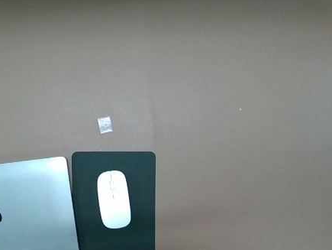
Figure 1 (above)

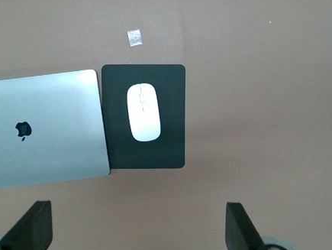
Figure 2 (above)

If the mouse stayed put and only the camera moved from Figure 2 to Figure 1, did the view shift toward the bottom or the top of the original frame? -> the top
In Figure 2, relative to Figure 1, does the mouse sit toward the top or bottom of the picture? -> top
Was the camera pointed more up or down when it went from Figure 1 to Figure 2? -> down
